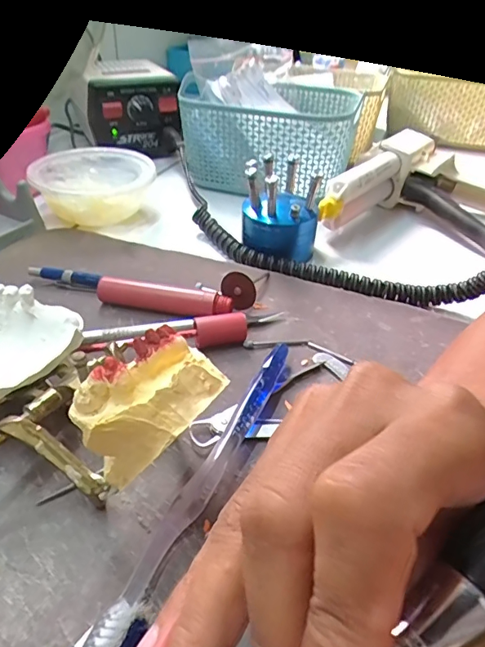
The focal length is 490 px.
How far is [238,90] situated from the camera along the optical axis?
0.477m

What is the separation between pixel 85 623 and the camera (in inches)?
6.72

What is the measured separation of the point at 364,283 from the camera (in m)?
0.335

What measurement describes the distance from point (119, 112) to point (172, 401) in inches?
17.09

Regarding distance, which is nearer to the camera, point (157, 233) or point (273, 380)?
point (273, 380)

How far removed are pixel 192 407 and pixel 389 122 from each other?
64.1 cm

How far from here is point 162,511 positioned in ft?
0.676

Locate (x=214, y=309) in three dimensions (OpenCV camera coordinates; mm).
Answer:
(-18, -9, 304)

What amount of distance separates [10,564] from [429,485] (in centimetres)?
16.5

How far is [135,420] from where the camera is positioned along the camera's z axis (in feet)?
0.521

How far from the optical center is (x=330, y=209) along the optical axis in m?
0.383

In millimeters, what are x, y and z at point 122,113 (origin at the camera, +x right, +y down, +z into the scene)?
(-125, -218, 506)

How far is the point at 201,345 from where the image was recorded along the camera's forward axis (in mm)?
288

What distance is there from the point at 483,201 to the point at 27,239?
1.297 feet

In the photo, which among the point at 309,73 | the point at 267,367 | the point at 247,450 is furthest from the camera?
the point at 309,73

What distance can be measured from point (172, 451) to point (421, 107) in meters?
0.565

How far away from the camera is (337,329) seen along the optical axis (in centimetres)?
31.1

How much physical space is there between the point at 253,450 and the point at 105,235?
0.245 meters

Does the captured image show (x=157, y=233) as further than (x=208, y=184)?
No

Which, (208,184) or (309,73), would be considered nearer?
(208,184)

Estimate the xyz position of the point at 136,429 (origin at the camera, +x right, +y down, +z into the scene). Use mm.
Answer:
(-35, 35, 160)

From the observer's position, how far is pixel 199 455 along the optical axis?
229mm

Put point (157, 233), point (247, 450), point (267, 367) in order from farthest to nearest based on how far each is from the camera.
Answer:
1. point (157, 233)
2. point (267, 367)
3. point (247, 450)
